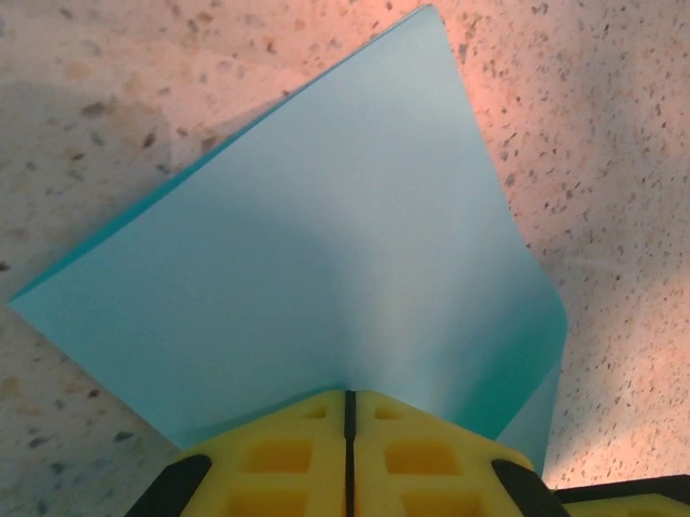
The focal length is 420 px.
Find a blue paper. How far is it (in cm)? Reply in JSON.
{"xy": [341, 250], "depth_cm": 8.8}
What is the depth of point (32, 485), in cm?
6.5
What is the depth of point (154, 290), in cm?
6.9
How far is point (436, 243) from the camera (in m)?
0.10
